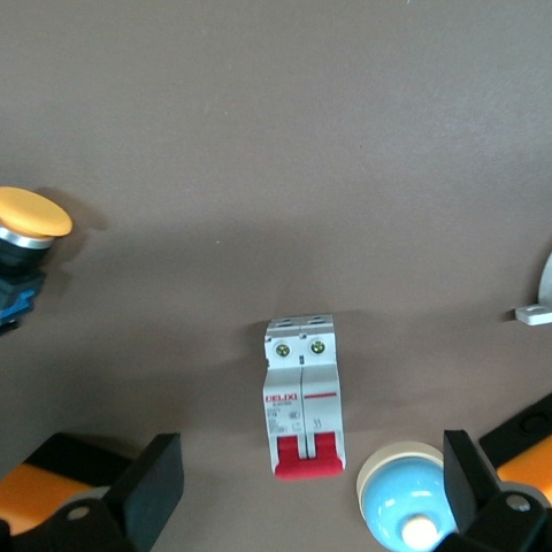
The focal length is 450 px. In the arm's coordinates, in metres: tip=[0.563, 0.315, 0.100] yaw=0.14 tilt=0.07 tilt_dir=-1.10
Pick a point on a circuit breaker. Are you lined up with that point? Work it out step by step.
Circuit breaker: at (304, 391)
Going straight down, the gripper lands at: (315, 391)
Gap right in the picture ≈ -0.005 m
Gap up in the picture ≈ 0.000 m
Picture right, in the arm's axes = (cos(yaw), sin(yaw)) = (cos(0.14), sin(0.14)) = (0.990, 0.140)
Picture up, in the arm's axes = (-sin(yaw), cos(yaw)) = (-0.140, 0.990)
Move = gap right × picture right + gap up × picture up = -0.005 × (0.990, 0.140) + 0.000 × (-0.140, 0.990) = (-0.005, -0.001) m
New position = tip + move = (0.563, 0.315) + (-0.005, -0.001) = (0.558, 0.314) m
Length of the move = √((-0.005)² + (-0.001)²) = 0.005 m
Lined up (within 0.02 m)? 0.005 < 0.02, so yes
